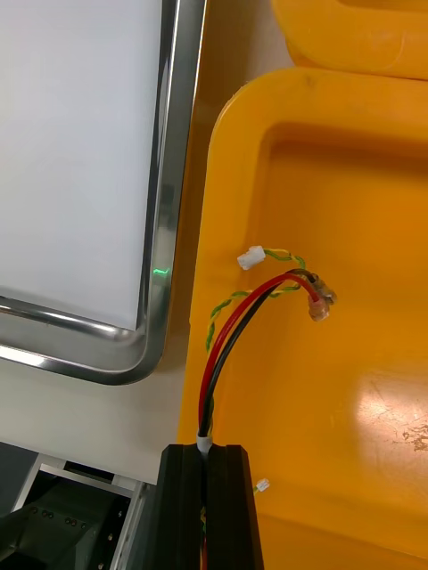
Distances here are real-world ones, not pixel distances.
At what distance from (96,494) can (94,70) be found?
0.572 meters

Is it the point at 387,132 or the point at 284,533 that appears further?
the point at 284,533

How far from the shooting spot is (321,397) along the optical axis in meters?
0.220

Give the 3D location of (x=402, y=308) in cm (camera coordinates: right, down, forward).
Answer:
(10.6, 1.3, 18.9)

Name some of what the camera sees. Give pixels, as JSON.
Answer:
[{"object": "red-and-black cable", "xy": [236, 329]}]

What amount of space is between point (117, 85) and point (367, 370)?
207 mm

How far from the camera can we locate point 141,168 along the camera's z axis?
18.6 centimetres

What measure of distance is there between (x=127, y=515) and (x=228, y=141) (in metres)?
0.585

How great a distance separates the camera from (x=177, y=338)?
0.743 ft

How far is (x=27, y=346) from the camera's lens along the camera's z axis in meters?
0.214

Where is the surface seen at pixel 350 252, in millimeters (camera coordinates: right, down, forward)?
(76, -17, 184)

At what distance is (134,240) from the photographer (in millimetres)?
202

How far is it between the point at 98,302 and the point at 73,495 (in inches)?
17.70

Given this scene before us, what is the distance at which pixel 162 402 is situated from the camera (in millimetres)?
249

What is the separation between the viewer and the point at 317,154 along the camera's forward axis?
6.68 inches

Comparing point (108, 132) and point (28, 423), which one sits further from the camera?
point (28, 423)

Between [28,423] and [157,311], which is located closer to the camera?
[157,311]

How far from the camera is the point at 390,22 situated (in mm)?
95
